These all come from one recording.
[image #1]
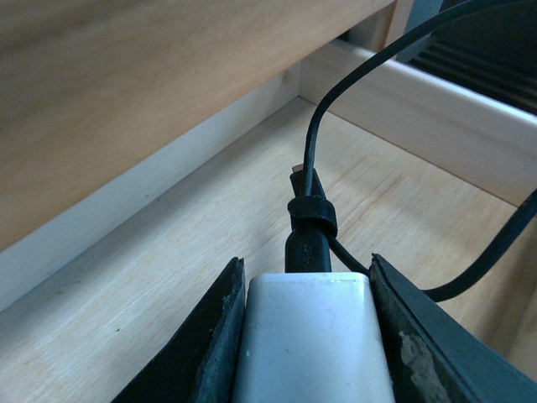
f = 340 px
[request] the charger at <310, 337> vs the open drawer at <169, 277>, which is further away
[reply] open drawer
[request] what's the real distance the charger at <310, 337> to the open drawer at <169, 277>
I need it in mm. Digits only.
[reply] 176
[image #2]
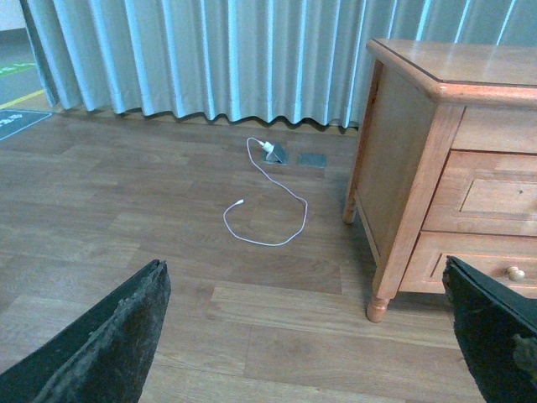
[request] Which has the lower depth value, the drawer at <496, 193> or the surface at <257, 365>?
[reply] drawer at <496, 193>
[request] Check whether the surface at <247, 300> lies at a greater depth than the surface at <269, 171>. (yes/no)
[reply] no
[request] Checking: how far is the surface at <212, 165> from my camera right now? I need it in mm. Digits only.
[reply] 1362
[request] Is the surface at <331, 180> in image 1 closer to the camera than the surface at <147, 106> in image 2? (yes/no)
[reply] yes
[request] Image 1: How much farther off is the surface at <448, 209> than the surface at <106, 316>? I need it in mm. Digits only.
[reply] 47
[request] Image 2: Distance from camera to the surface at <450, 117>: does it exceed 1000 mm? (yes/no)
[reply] no
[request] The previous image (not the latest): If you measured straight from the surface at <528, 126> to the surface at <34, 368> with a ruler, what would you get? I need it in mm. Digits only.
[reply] 349
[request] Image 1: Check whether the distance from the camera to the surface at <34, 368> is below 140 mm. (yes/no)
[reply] no
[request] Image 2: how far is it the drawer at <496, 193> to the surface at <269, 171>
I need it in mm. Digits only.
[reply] 905
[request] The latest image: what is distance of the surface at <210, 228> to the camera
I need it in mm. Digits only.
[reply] 1011
